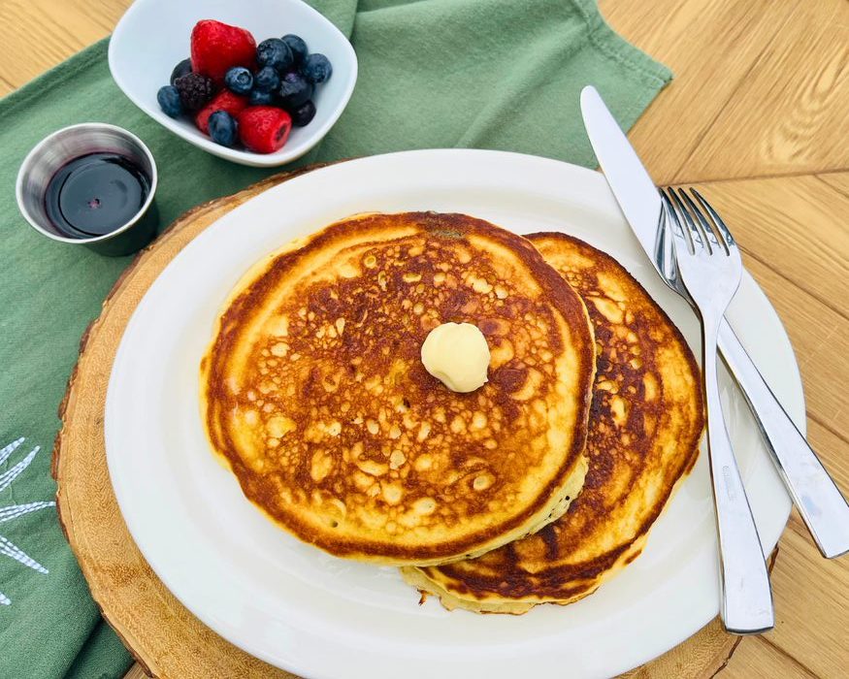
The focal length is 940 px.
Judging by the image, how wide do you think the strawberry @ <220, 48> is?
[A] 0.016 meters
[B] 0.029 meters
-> B
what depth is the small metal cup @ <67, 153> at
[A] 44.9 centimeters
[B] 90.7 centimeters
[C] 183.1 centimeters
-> A
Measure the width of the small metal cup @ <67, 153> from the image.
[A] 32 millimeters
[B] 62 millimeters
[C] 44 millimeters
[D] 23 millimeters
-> B
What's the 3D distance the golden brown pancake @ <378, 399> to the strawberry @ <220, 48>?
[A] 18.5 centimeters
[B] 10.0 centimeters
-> A
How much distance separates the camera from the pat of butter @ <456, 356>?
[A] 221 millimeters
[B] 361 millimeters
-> B
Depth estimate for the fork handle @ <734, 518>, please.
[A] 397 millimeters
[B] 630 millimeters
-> A
